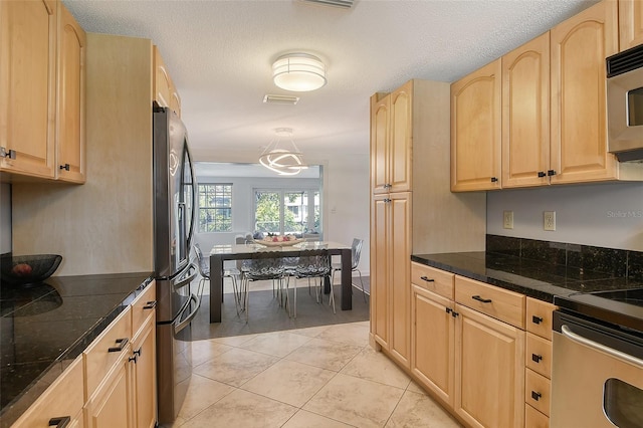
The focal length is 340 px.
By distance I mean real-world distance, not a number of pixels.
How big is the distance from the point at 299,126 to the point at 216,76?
1636mm

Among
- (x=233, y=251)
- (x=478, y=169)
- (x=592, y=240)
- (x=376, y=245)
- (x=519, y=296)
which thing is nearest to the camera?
(x=519, y=296)

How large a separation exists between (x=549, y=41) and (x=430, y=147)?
2.86ft

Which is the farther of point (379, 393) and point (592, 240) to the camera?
point (379, 393)

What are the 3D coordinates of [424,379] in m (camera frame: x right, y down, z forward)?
(0.66, 1.06, 2.17)

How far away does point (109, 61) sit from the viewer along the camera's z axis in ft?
5.88

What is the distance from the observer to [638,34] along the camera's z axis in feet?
4.44

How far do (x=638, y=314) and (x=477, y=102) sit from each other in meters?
1.52

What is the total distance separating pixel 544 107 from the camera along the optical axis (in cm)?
174

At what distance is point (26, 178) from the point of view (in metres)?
1.46

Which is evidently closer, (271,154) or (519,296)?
(519,296)

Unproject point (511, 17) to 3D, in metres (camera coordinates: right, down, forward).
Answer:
(0.98, -1.02, 1.76)

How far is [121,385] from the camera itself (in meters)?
1.30

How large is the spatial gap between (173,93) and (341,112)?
5.36ft

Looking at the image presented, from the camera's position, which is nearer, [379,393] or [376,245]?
[379,393]

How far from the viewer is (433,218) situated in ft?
7.84

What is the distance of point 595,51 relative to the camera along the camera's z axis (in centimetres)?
150

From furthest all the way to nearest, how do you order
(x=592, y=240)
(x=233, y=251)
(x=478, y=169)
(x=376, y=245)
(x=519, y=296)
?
(x=233, y=251) → (x=376, y=245) → (x=478, y=169) → (x=592, y=240) → (x=519, y=296)

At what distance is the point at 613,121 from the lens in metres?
1.42

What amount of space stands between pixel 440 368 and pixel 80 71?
2.53 m

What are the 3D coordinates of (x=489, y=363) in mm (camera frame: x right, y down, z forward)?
(812, 720, 1641)

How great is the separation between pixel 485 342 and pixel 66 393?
1.67 meters

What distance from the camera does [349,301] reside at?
4.13 metres
